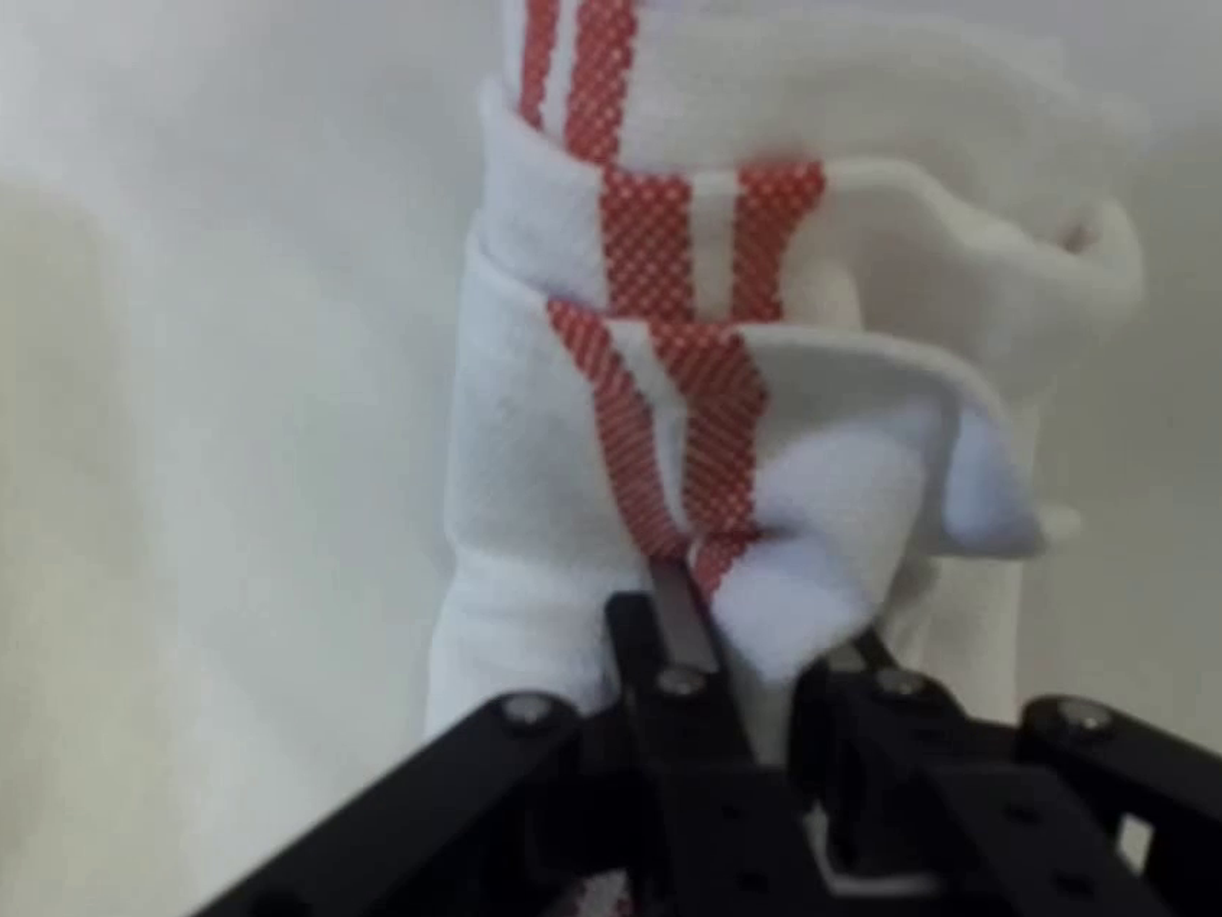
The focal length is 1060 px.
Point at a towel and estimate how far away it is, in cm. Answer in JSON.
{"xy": [804, 255], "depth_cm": 13.2}
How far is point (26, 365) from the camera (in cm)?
19.1
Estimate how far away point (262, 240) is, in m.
0.18
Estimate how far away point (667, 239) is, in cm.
12.9
